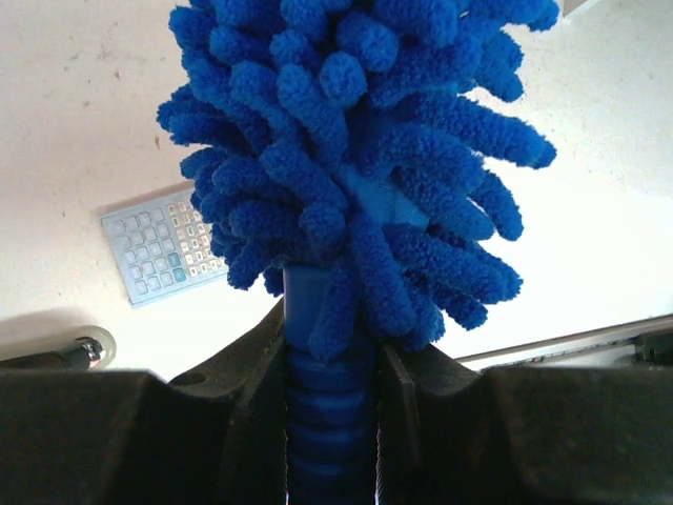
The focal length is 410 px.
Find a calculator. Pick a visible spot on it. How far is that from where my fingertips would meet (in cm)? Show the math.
Where the fingertips would meet: pixel (331, 301), depth ≈ 14.9 cm
Calculator: pixel (160, 236), depth ≈ 33.5 cm
Forward = object depth - fingertip depth = 33.5 - 14.9 = 18.6 cm
Right of the fingertips ≈ -14.2 cm
Down from the fingertips ≈ -3.1 cm
Distance = √(forward² + right² + down²) = √(18.6² + (-14.2)² + (-3.1)²) = 23.6 cm
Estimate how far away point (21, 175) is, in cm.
33.3
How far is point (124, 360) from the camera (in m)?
0.351
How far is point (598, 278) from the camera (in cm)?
42.0
